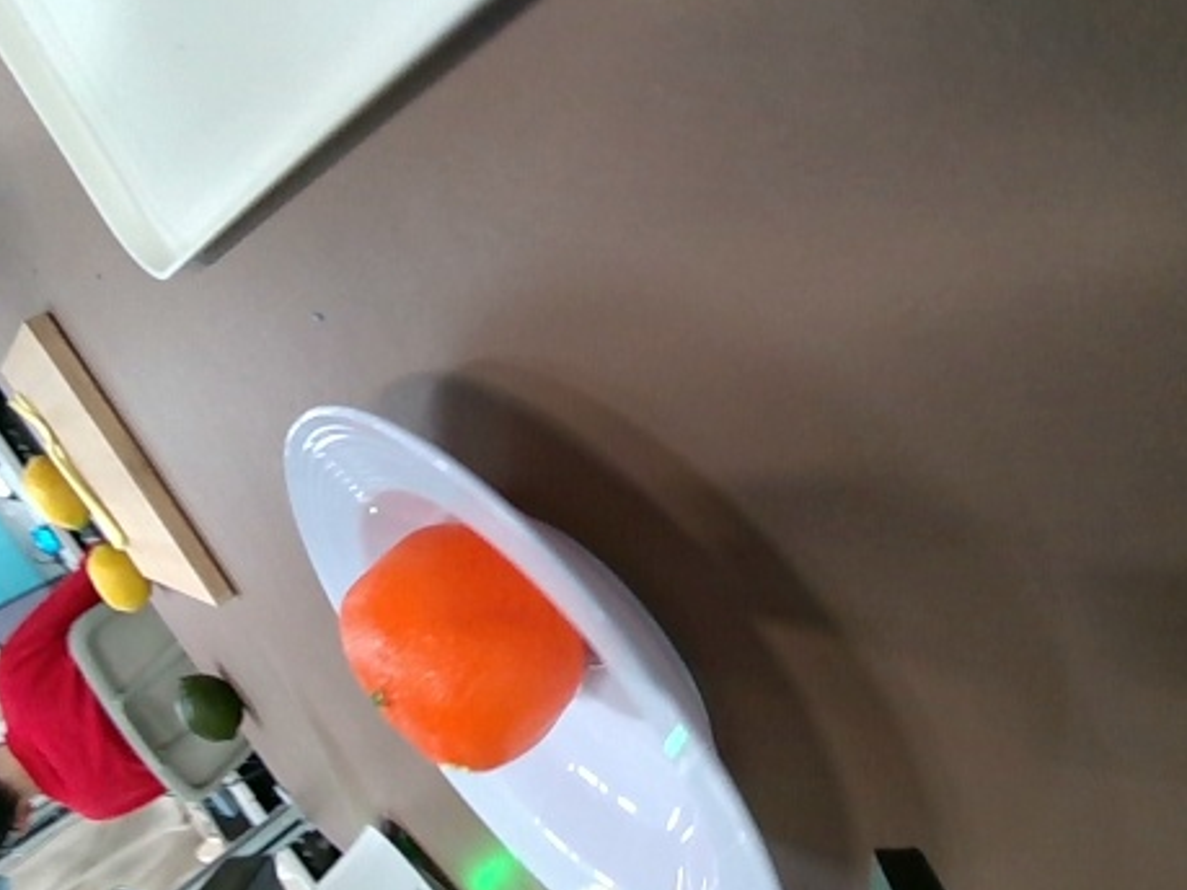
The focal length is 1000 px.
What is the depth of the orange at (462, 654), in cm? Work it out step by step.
Real size ≈ 6.9 cm
Opposite edges: (375, 567), (545, 737)
Size in the image = √((545 - 375)² + (737 - 567)²) = 240 px
Depth = focal length · real size / size in the image = 1000 · 6.9 / 240 = 28.8 cm
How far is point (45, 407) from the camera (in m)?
0.837
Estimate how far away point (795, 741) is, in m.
0.257
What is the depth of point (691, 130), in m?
0.168
